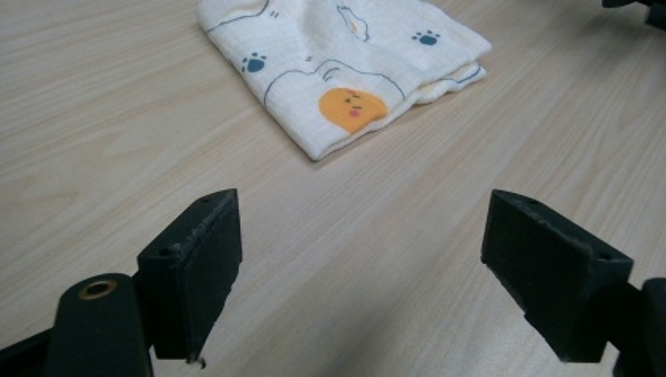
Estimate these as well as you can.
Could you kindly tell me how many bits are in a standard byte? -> Eight bits
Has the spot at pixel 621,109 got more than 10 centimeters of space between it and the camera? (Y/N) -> Y.
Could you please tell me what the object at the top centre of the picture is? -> A folded white patterned cloth
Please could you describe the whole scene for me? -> The photo looks down at a light wood-grain surface with a folded white cloth near the top, decorated with paw prints and an orange shape with a face. Two black gripper jaws reach in from the lower left and lower right. Part of a dark object is also visible in the top right corner.
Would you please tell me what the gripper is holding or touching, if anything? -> The gripper is open and isn't holding anything.
